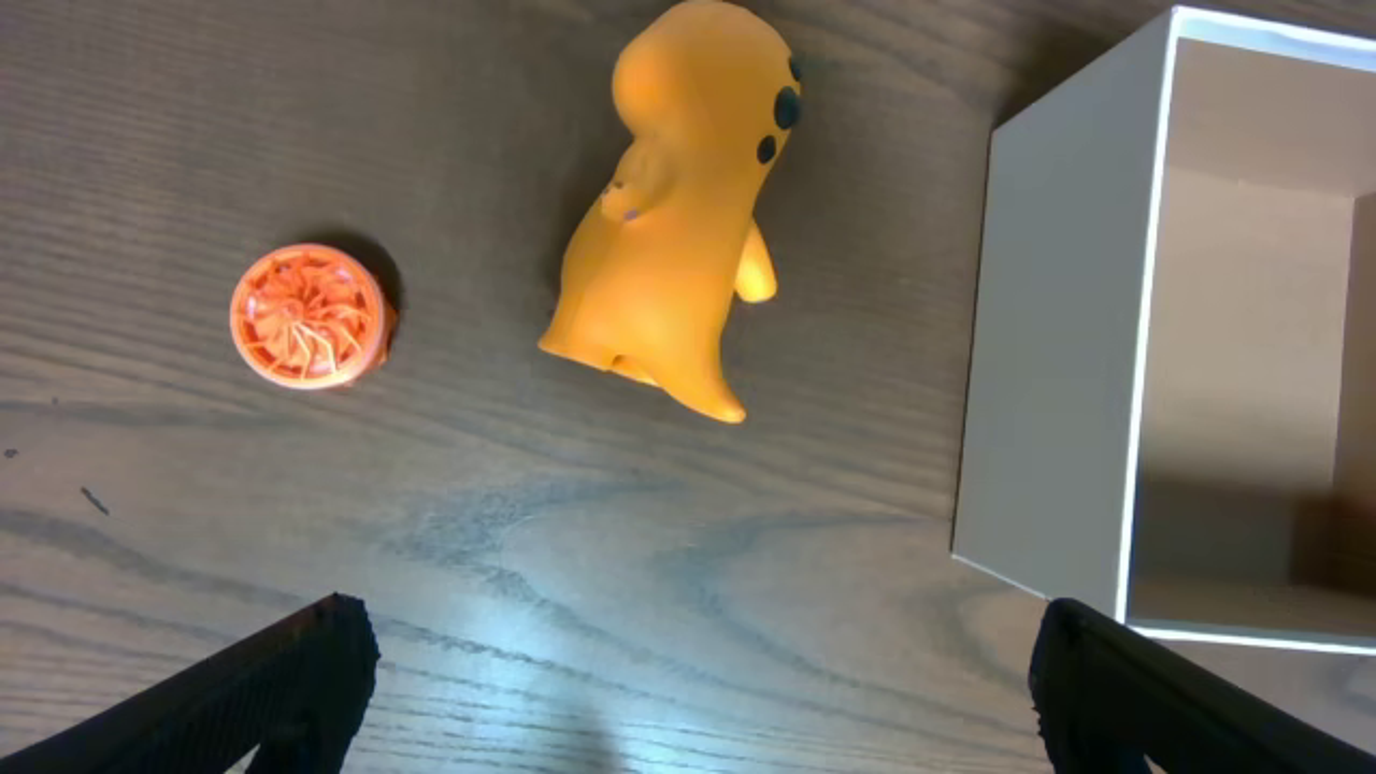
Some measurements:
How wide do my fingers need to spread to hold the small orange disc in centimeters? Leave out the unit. 5.1
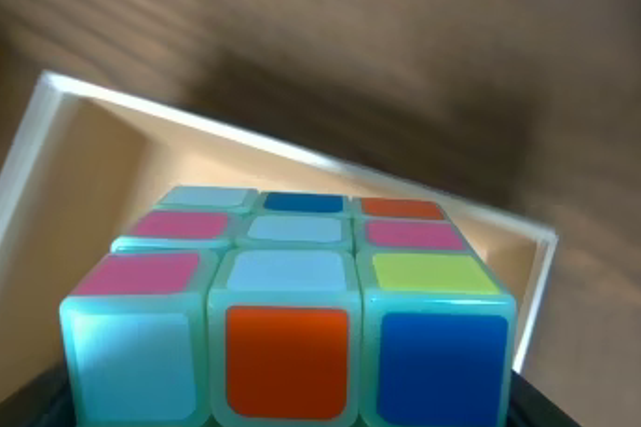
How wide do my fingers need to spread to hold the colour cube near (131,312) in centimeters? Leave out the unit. 1.8
